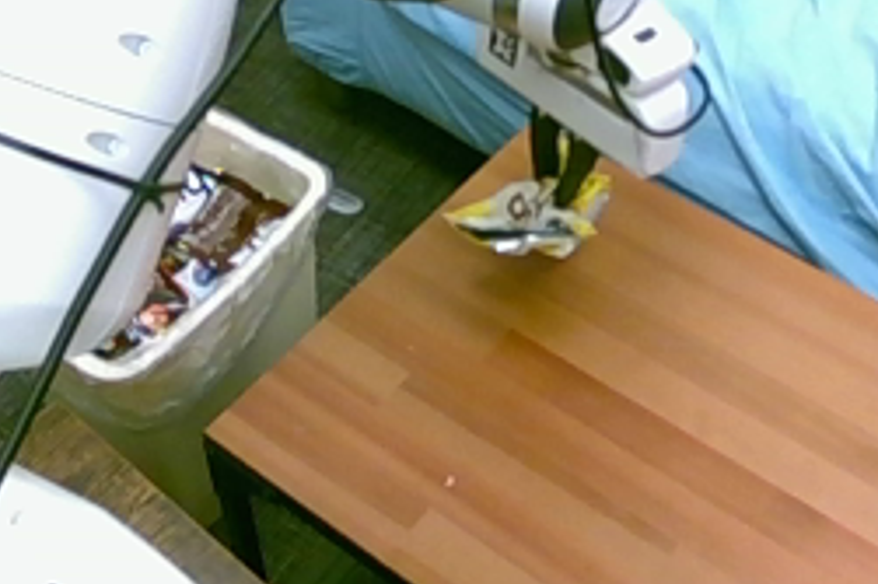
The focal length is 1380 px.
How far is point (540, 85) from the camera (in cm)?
110.7
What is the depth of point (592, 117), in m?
1.07
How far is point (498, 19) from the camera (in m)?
0.93
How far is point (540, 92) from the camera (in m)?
1.11
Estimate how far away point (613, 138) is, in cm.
106.1
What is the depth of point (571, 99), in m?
1.08
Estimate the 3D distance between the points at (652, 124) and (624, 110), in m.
0.03
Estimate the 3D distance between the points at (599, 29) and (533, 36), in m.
0.04
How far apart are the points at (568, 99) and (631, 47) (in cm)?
9.4
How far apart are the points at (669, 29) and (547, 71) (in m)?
0.11
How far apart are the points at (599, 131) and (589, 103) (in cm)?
2.3
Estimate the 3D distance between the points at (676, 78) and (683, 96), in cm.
1.4
